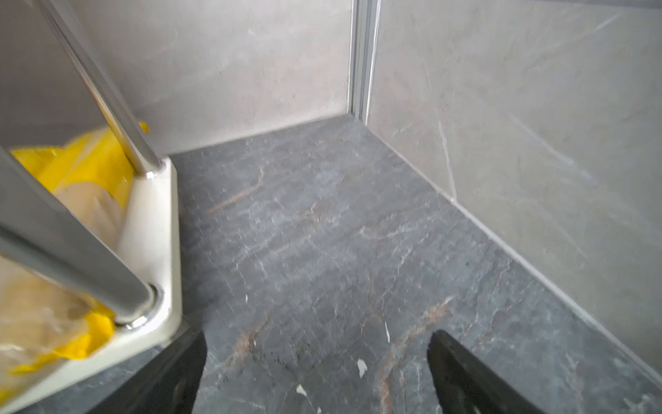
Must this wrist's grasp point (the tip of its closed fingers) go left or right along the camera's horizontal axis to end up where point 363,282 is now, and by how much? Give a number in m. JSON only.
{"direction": "right", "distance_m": 0.045}

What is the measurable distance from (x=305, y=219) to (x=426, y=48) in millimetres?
287

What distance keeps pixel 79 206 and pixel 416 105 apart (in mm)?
420

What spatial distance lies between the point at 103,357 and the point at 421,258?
25.6cm

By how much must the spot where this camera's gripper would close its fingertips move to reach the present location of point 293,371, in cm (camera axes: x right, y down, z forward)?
(-1.7, 6.8, 8.4)

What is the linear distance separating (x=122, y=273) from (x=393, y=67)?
44.4 centimetres

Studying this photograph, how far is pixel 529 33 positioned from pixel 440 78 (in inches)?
4.25

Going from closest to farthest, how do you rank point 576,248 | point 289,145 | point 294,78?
point 576,248
point 289,145
point 294,78

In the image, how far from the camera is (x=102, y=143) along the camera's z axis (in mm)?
230

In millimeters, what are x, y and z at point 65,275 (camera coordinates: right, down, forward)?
(-116, 30, 106)

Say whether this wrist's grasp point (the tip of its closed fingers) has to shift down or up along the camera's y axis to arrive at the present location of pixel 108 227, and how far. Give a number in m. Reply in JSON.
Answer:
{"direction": "up", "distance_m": 0.036}

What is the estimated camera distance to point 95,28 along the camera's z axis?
308 mm

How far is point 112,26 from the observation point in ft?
1.025

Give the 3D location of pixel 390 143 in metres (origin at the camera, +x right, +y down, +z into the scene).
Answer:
(0.147, -0.118, 0.463)

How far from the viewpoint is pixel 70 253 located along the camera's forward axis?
0.106 metres

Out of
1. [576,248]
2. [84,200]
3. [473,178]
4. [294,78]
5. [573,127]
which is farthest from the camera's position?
[294,78]

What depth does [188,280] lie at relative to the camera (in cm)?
23.4

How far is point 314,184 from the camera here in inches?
12.95

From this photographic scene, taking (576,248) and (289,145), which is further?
(289,145)

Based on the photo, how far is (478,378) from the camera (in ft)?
0.214

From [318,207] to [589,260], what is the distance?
0.911 ft

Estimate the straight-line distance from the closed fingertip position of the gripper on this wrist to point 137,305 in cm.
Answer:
11.5

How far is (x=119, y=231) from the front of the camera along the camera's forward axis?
0.194 m

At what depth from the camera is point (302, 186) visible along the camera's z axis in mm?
325

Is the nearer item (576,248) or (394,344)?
(394,344)

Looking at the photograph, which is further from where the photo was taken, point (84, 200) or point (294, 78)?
point (294, 78)

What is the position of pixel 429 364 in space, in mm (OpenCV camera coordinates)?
(45, 60, 93)
